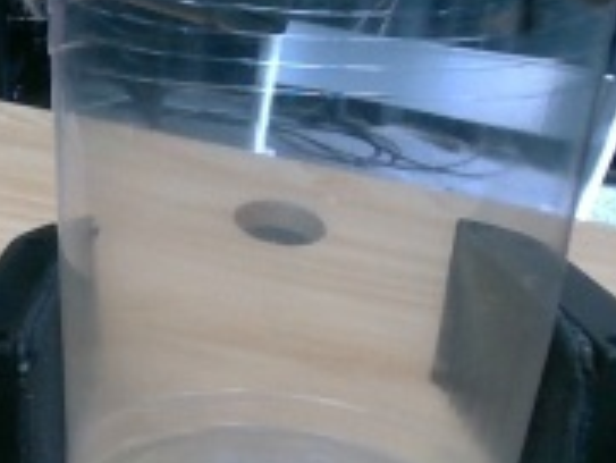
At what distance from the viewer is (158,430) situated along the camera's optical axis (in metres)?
0.075

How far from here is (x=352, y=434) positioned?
0.075 m

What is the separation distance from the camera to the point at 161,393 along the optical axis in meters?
0.074

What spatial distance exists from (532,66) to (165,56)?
0.031 m

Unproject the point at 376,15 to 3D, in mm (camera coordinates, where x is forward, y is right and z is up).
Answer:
(62, 5, 17)

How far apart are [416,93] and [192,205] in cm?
2.2

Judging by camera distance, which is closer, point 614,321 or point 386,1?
point 386,1

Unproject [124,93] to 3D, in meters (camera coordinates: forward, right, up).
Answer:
(0.066, -0.017, 0.013)

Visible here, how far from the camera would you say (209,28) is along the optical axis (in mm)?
62

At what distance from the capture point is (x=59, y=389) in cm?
7.9

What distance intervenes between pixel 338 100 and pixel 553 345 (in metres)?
0.037

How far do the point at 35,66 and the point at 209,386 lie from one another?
191.4cm

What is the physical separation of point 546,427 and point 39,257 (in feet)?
0.198

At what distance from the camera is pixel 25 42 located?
1.746 metres

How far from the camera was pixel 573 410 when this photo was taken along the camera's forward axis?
8.0 cm

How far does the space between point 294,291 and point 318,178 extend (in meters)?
0.011

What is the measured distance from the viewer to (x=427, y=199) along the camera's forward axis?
0.226 feet

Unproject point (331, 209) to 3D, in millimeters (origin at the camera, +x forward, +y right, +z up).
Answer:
(68, 2, 2)

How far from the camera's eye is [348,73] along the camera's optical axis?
64 mm
